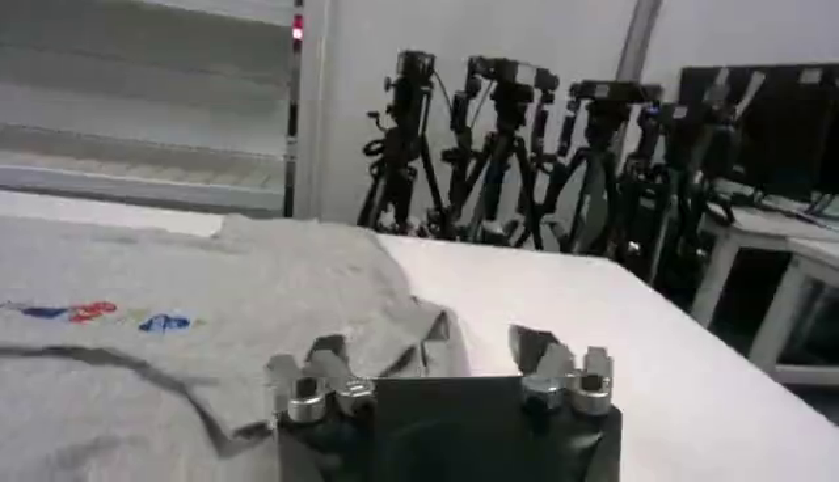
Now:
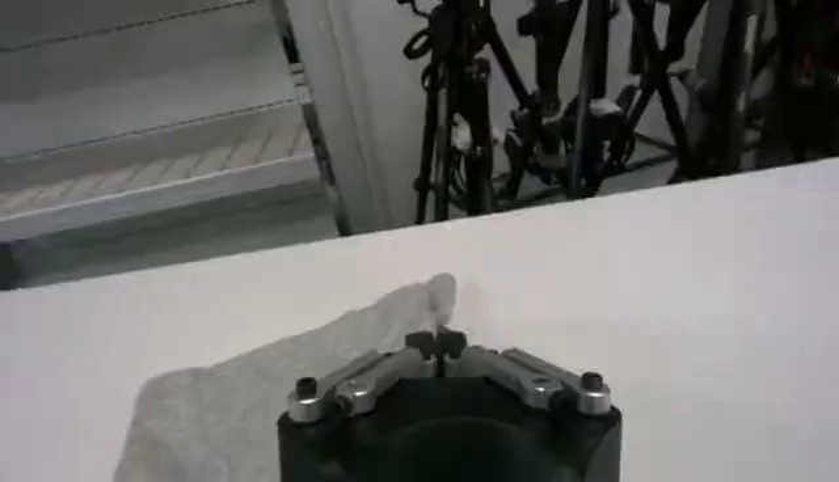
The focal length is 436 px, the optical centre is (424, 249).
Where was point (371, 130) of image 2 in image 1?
[321, 199]
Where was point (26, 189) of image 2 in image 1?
[23, 152]
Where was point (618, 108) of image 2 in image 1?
[502, 231]
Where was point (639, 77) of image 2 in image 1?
[522, 217]
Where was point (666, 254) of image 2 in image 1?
[465, 264]
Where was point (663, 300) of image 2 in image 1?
[454, 274]
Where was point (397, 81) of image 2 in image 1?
[353, 170]
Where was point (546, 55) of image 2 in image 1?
[456, 179]
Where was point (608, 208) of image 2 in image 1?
[450, 246]
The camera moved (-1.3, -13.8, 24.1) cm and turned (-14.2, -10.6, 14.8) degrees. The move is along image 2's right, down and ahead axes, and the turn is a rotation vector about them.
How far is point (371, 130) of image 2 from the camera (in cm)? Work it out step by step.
Match in image 1: (321, 199)
Lens distortion: small
With the camera's turn undone = (321, 199) rotated by (14.2, 10.6, -14.8) degrees = (376, 107)
Disparity in y = 107 - 130 = -23 px
Pixels from centre = 107 - 249 = -142 px
Depth = (focal length * move down - pixels from centre * move ahead) / disparity = (436 * (-13.8) - (-142) * 24.1) / (-23) = (-6016.8 - (-3422.2)) / (-23) = -2594.6 / (-23) = 112.8 cm
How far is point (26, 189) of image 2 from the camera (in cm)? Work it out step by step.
Match in image 1: (23, 152)
Lens distortion: small
With the camera's turn undone = (23, 152) rotated by (14.2, 10.6, -14.8) degrees = (112, 145)
Disparity in x = 112 - 26 = 86 px
Pixels from centre = 112 - 424 = -312 px
Depth = (focal length * move right - pixels from centre * move ahead) / disparity = (436 * (-1.3) - (-312) * 24.1) / 86 = (-566.8 - (-7519.2)) / 86 = 6952.4 / 86 = 80.8 cm
